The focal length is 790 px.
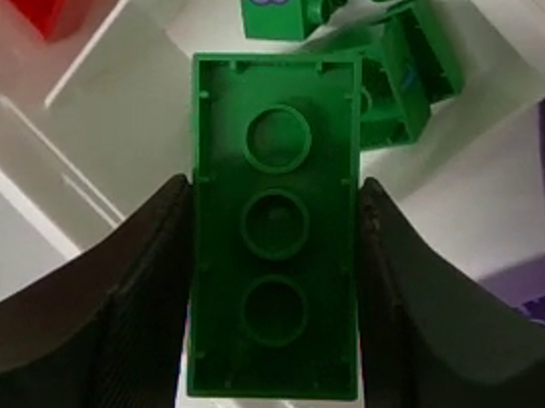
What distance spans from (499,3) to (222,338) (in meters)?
0.080

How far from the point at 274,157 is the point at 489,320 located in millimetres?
69

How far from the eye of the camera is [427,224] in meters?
0.281

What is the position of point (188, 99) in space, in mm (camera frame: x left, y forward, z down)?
(29, 273, -37)

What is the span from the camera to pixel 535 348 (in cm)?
7.4

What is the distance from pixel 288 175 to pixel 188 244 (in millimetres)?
22

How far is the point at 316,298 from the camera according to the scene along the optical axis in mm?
148

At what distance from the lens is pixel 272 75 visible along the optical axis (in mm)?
144

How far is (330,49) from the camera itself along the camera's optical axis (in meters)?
0.229

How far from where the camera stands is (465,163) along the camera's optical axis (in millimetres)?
261

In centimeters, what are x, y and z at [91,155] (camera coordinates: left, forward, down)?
(5.4, 23.8, -1.5)

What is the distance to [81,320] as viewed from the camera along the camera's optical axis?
0.086 meters

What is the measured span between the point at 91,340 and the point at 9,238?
12.83 inches

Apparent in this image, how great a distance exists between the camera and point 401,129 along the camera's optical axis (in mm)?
226

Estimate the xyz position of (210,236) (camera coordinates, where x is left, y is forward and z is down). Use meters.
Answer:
(0.011, 0.148, 0.006)

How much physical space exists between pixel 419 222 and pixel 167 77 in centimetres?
10.2

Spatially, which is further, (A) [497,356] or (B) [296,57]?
(B) [296,57]

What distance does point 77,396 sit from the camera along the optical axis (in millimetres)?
77

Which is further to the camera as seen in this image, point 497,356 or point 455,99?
point 455,99

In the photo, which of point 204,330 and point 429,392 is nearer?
point 429,392

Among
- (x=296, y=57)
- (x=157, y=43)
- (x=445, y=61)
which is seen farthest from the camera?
(x=157, y=43)

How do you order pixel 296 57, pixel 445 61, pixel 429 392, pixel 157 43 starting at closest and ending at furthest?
1. pixel 429 392
2. pixel 296 57
3. pixel 445 61
4. pixel 157 43

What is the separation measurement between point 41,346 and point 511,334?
0.151 feet
